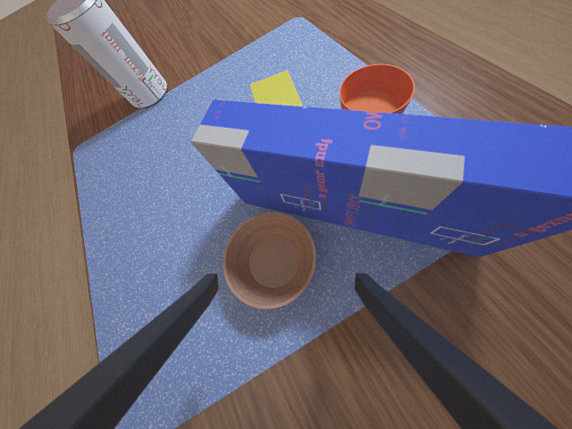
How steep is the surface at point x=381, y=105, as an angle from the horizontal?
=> Roughly 0 deg.
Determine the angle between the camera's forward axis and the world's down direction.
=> Roughly 24 deg.
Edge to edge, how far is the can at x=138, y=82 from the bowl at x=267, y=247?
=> Roughly 281 mm.
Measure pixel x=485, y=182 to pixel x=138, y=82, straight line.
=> Roughly 409 mm.
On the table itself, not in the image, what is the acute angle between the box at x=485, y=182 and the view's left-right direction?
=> Roughly 18 deg.
